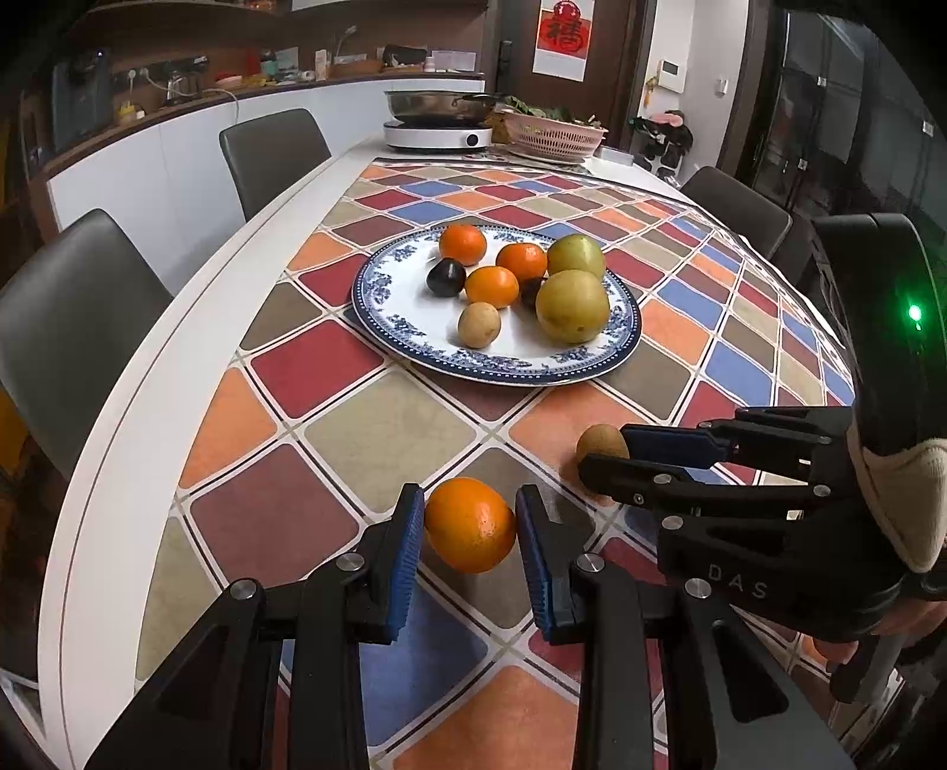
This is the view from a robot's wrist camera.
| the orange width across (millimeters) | 34 |
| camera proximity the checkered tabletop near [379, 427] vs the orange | orange |
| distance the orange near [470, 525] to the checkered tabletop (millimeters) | 92 |
